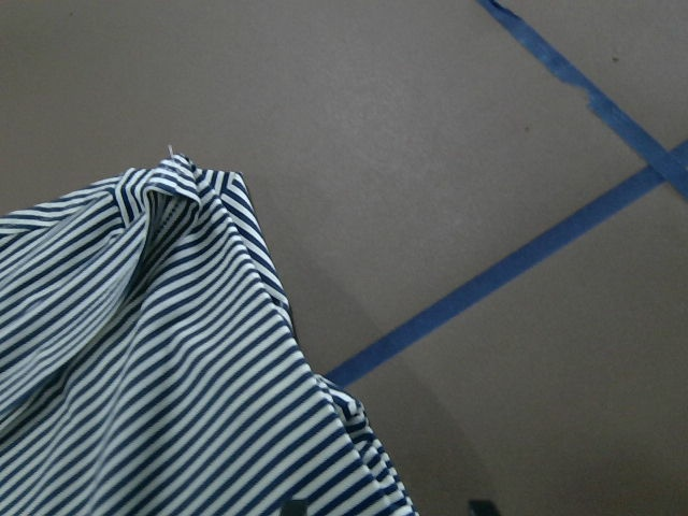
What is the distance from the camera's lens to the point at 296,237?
25.0 cm

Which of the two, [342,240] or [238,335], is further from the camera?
[342,240]

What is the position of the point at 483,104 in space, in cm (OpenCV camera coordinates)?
(6.9, -7.6, 24.9)

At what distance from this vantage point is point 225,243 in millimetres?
239

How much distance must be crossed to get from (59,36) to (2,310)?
0.20 meters

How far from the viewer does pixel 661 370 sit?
193 mm

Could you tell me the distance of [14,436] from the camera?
238mm

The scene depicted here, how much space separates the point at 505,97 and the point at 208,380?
195 millimetres

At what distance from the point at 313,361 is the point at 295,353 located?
0.03 metres

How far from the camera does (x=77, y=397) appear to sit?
9.23 inches

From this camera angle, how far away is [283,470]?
19.2cm

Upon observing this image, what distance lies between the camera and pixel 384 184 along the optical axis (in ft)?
0.81

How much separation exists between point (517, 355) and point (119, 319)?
0.606 feet

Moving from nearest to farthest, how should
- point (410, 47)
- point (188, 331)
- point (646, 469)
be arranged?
point (646, 469), point (188, 331), point (410, 47)

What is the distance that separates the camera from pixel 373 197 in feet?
0.81

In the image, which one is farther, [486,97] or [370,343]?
[486,97]

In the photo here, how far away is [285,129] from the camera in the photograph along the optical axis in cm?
27.4

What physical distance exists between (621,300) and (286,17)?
0.792 ft

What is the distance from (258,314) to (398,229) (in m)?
0.08

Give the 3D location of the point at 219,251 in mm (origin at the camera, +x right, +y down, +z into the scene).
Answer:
(-60, -3, 239)

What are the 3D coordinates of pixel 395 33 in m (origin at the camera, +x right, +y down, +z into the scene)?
(0.028, -0.124, 0.277)

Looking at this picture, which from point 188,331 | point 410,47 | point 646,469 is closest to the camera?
point 646,469

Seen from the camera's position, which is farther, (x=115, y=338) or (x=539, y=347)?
(x=115, y=338)
